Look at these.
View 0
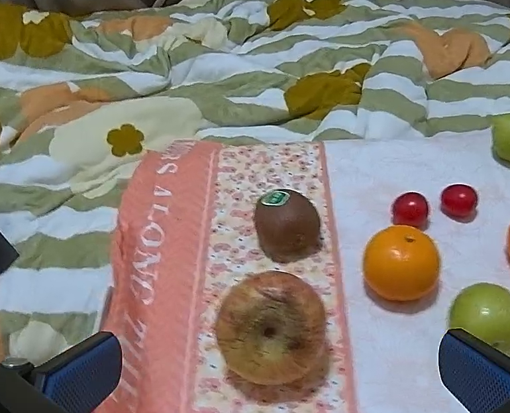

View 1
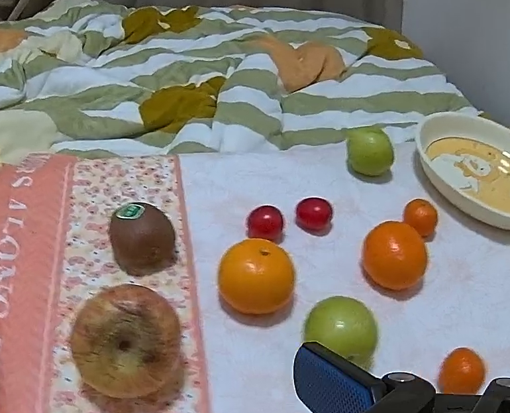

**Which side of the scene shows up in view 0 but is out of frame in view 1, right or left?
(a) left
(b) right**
(a) left

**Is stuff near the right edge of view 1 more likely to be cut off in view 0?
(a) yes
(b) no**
(a) yes

